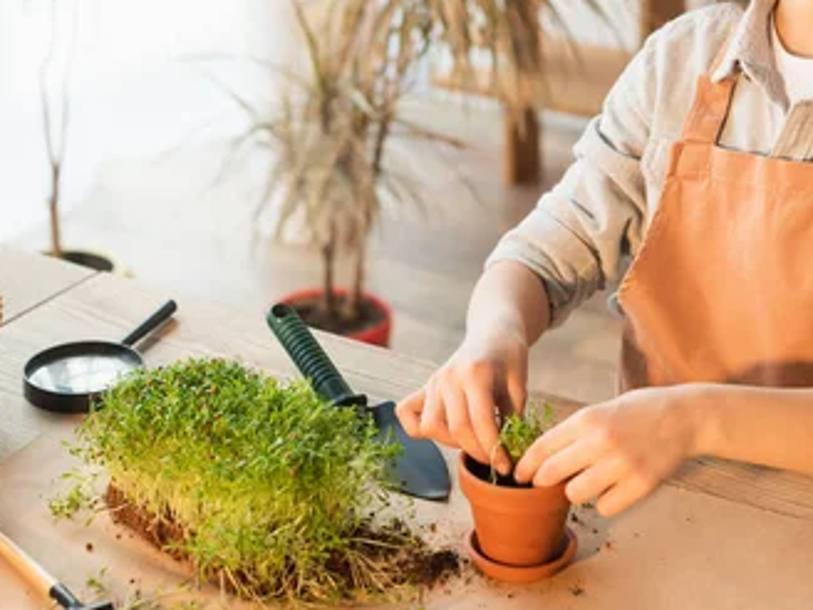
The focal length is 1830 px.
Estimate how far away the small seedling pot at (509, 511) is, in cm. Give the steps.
Edges: (462, 454), (565, 565)
Physical size ≈ 11.9 cm
Size in pixels = √((565 − 462)² + (565 − 454)²) = 151 px
Depth = focal length × physical size / size in pixels = 1830 × 11.9 / 151 = 144.2 cm
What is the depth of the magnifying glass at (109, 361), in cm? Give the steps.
Edges: (22, 371), (177, 309)
Physical size ≈ 15.9 cm
Size in pixels = √((177 − 22)² + (371 − 309)²) = 167 px
Depth = focal length × physical size / size in pixels = 1830 × 15.9 / 167 = 174.2 cm
